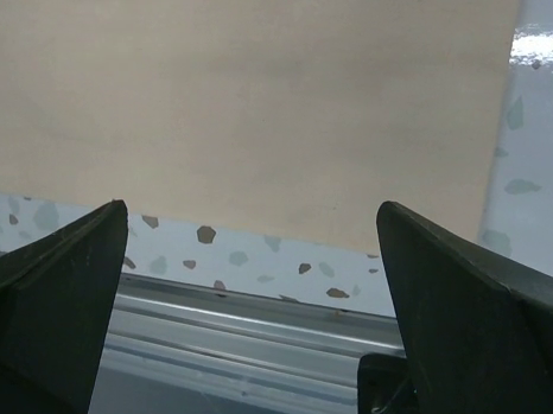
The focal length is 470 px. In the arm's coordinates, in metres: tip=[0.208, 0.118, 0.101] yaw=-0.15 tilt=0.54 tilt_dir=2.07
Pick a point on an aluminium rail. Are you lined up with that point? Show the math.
Aluminium rail: at (258, 332)
Spot straight below the gripper: (317, 113)
Offset right in the picture ≈ -0.033 m
Offset up in the picture ≈ -0.167 m
Picture right, in the arm's axes = (cos(yaw), sin(yaw)) = (cos(-0.15), sin(-0.15)) = (0.989, -0.149)
Picture up, in the arm's axes = (-sin(yaw), cos(yaw)) = (0.149, 0.989)
Move = offset right * picture right + offset up * picture up = -0.033 * (0.989, -0.149) + (-0.167) * (0.149, 0.989) = (-0.058, -0.160) m
Goal = tip + move = (0.208, 0.118) + (-0.058, -0.160) = (0.150, -0.042) m
Length of the move = sqrt((-0.058)^2 + (-0.160)^2) = 0.170 m
Lined up (within 0.02 m)? 0.170 >= 0.02, so no
